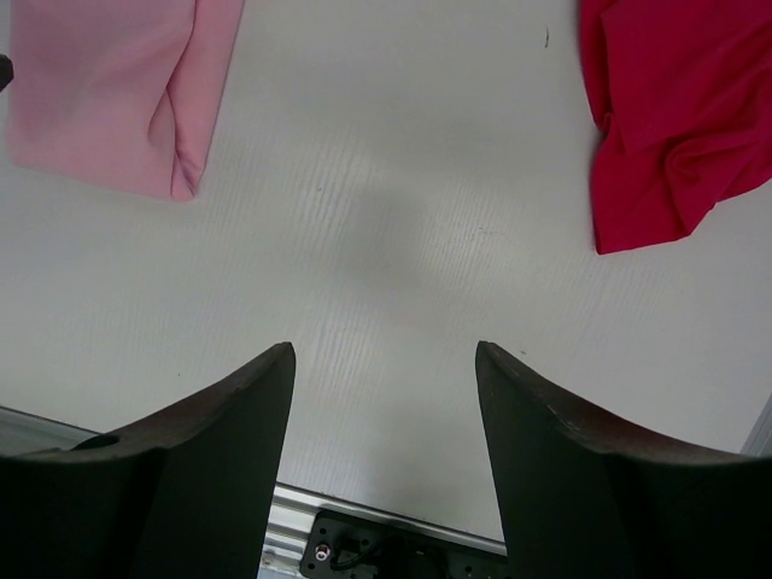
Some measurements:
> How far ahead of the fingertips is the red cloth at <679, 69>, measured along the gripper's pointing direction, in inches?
Approx. 9.2 in
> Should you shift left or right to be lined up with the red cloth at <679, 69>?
Right
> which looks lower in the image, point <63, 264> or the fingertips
The fingertips
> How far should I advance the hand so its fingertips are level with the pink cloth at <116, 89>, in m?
Approx. 0.219 m
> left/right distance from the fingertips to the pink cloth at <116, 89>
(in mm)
Left 178 mm
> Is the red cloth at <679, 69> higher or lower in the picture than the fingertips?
Higher
